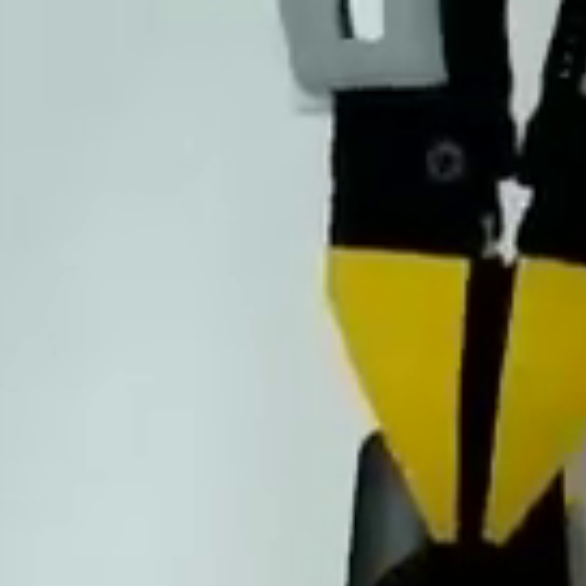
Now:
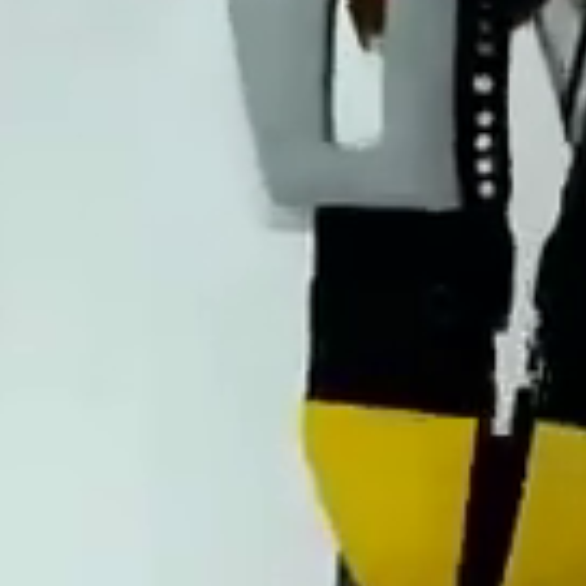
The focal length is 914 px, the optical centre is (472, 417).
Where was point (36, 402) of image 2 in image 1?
[179, 324]
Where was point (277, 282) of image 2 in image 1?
hidden
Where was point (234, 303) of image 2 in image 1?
hidden
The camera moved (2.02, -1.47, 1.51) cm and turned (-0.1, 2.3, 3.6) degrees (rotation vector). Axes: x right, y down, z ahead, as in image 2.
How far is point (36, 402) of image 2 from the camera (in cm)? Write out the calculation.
Match in image 1: (179, 324)
Lens distortion: too large to triangulate
Estimated depth ≈ 19.6 cm
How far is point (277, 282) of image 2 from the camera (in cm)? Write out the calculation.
Match in image 1: hidden, so can't triangulate
Estimated depth ≈ 22.4 cm
